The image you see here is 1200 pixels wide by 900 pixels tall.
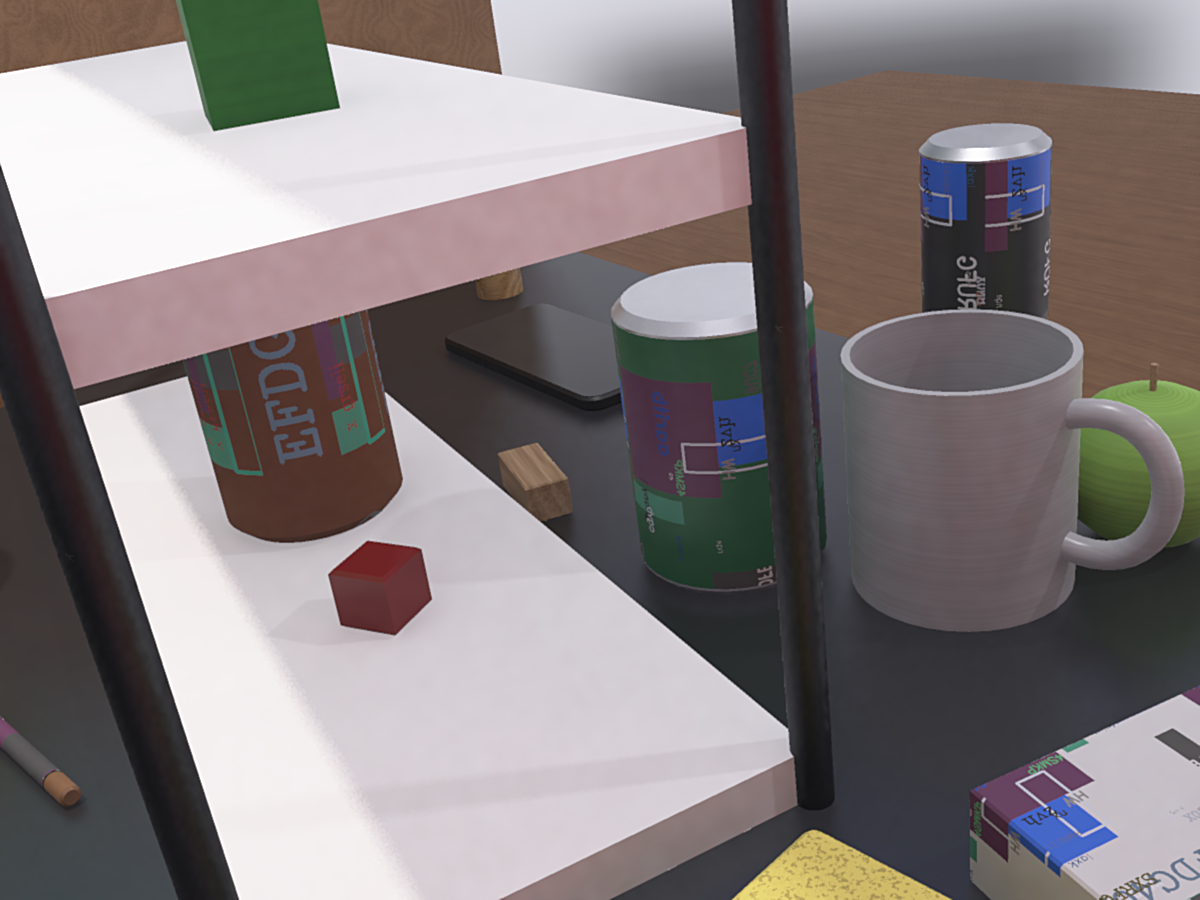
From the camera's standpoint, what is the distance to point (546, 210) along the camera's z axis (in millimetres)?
272

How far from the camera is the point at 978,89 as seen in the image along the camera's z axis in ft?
18.795

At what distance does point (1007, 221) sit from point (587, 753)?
0.932 feet

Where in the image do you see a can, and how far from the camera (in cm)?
(702,427), 44.7 cm

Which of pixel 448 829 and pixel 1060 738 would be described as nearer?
pixel 448 829

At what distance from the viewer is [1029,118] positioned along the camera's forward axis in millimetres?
5077

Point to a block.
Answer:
(380, 587)

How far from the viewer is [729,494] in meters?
0.457

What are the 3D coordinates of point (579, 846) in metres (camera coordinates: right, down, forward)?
(-0.006, 0.107, 0.342)

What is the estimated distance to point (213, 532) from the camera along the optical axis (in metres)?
0.544

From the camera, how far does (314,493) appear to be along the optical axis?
51.1 centimetres

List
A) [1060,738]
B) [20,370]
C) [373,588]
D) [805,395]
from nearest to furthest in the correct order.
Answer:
[20,370], [805,395], [1060,738], [373,588]

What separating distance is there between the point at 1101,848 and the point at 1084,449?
7.56 inches

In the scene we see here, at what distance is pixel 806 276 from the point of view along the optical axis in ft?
11.888

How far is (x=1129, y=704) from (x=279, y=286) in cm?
29.2

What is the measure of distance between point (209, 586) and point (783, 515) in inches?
10.54

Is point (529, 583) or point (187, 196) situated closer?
point (187, 196)

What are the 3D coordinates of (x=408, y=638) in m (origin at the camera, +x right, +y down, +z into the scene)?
(-0.068, 0.067, 0.448)

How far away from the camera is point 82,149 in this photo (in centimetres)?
38.3
